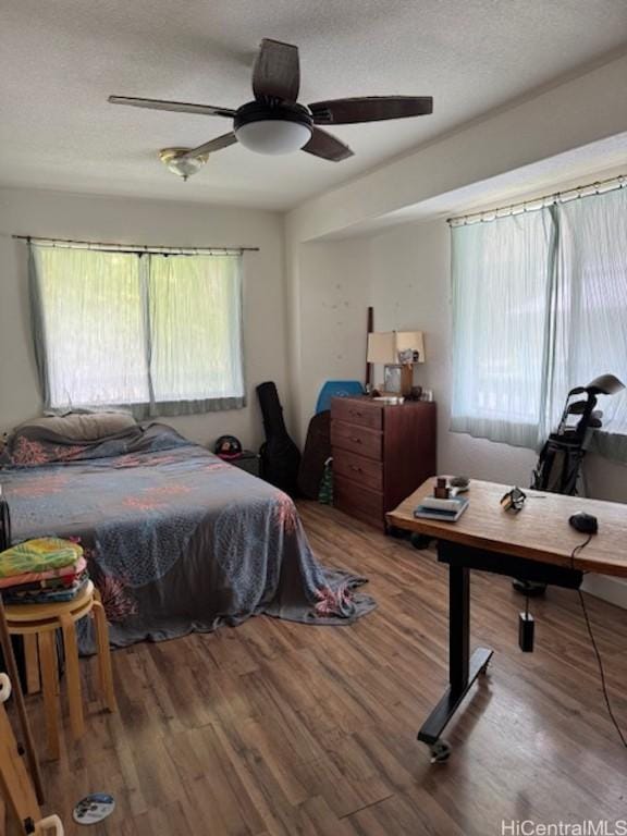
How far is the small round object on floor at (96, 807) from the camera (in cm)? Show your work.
Opposite edges: (74, 821), (113, 797)
Physical size ≈ 13.9 cm
Size in the image = √((113 - 74)² + (821 - 797)²) = 46 px
Focal length ≈ 560 px
Depth = focal length × physical size / size in the image = 560 × 13.9 / 46 = 169.2 cm
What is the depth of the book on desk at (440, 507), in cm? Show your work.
Opposite edges: (414, 510), (466, 508)
Physical size ≈ 17.9 cm
Size in the image = √((466 - 414)² + (510 - 508)²) = 52 px
Depth = focal length × physical size / size in the image = 560 × 17.9 / 52 = 192.8 cm
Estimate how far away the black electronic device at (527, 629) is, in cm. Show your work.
Opposite edges: (526, 611), (526, 653)
Physical size ≈ 16.6 cm
Size in the image = 653 - 611 = 42 px
Depth = focal length × physical size / size in the image = 560 × 16.6 / 42 = 221.3 cm
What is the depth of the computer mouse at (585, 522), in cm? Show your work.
Opposite edges: (568, 524), (598, 524)
Physical size ≈ 9.3 cm
Size in the image = 598 - 568 = 30 px
Depth = focal length × physical size / size in the image = 560 × 9.3 / 30 = 173.6 cm
